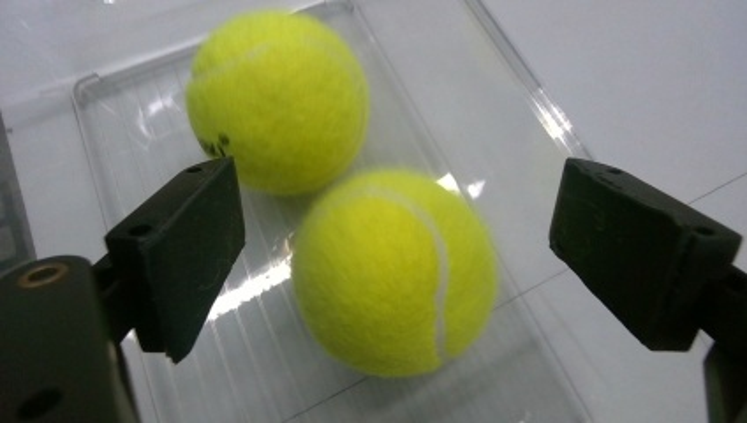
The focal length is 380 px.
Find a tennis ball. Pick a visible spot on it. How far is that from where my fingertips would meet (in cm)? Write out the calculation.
Where the fingertips would meet: at (390, 194), depth ≈ 10.8 cm
Tennis ball: at (279, 87), depth ≈ 11.5 cm
Forward = object depth - fingertip depth = 11.5 - 10.8 = 0.7 cm
Right of the fingertips ≈ -3.3 cm
Down from the fingertips ≈ -3.3 cm
Total distance = √(forward² + right² + down²) = √(0.7² + (-3.3)² + (-3.3)²) = 4.7 cm
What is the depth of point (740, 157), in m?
0.19
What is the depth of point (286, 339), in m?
0.15
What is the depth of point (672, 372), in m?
0.16
